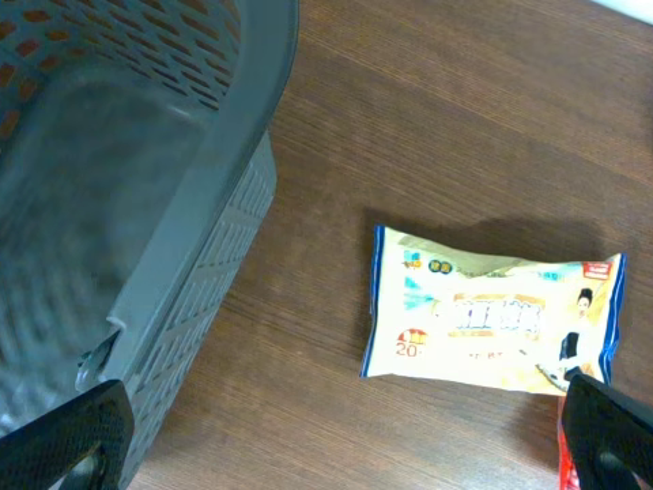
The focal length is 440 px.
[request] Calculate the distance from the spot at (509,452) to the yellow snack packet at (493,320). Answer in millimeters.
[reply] 137 mm.
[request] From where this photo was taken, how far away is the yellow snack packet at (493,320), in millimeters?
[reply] 376 mm.
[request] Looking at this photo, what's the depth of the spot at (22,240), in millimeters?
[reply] 412 mm.
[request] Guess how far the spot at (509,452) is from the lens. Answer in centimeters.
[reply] 40.6 cm.
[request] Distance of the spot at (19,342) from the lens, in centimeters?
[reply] 40.9 cm.
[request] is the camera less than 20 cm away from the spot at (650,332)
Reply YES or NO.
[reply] NO.
